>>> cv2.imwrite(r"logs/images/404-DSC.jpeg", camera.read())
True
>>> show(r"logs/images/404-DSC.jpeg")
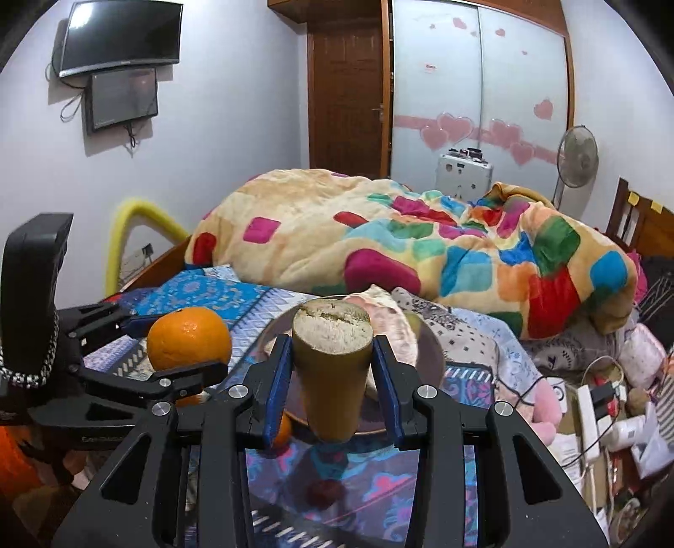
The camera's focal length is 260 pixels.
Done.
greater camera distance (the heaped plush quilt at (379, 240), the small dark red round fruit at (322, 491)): the heaped plush quilt
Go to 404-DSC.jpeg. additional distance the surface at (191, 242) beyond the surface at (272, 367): 65 centimetres
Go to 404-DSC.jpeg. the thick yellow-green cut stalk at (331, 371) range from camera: 10 centimetres
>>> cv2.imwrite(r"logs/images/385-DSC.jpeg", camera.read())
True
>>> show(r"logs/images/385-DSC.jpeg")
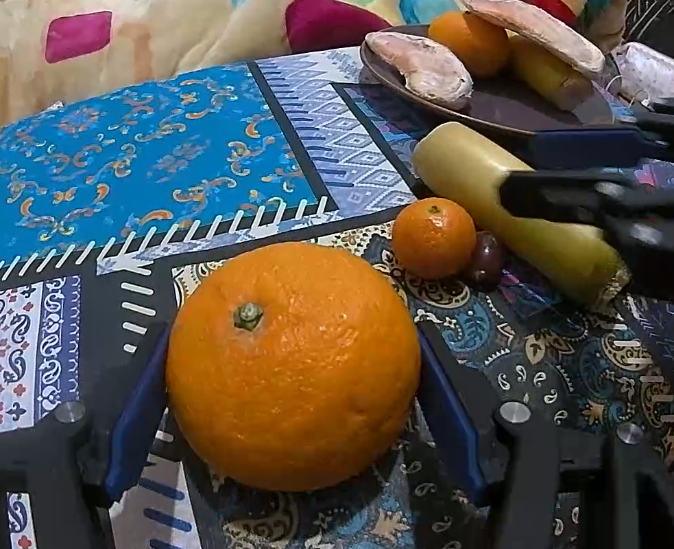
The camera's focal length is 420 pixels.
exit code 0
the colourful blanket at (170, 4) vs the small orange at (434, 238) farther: the colourful blanket
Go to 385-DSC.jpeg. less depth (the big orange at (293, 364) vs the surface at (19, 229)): the big orange at (293, 364)
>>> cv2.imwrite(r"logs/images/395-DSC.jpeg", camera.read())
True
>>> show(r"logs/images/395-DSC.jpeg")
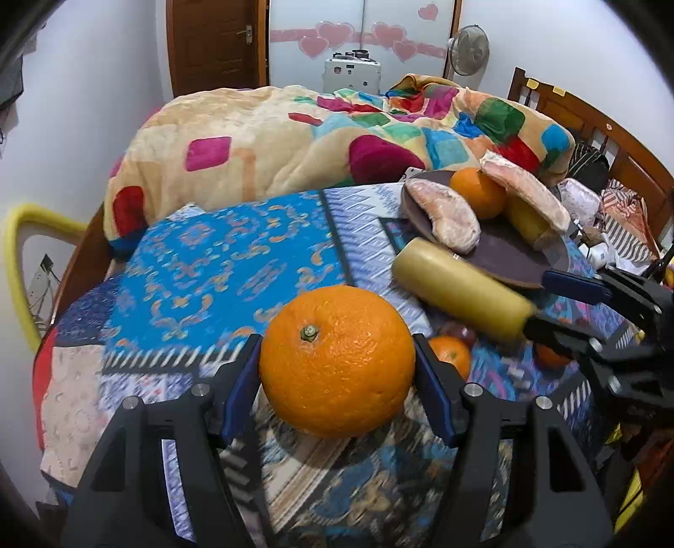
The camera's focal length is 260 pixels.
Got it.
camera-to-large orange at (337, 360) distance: 8 centimetres
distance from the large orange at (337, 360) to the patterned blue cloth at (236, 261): 15 centimetres
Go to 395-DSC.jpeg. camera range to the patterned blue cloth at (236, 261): 20 centimetres
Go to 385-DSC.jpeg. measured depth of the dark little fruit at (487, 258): 16 centimetres
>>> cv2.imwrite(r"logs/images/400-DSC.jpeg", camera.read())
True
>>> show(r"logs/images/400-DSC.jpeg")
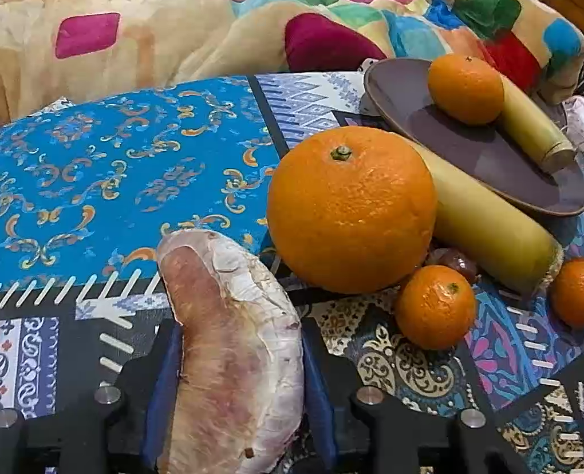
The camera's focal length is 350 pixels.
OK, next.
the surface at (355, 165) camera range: 11 centimetres
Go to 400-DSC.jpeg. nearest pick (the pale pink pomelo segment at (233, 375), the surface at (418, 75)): the pale pink pomelo segment at (233, 375)
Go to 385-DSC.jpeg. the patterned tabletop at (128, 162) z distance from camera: 20 centimetres
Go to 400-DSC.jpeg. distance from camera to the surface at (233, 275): 11 centimetres
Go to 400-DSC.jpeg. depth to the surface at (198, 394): 10 centimetres
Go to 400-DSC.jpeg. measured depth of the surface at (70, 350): 11 centimetres
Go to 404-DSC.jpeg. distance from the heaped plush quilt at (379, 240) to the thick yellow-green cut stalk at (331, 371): 47 centimetres
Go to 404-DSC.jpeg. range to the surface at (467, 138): 152 centimetres
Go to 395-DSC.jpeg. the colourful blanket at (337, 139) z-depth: 40 centimetres
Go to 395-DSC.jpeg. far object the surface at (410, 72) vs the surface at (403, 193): the surface at (410, 72)
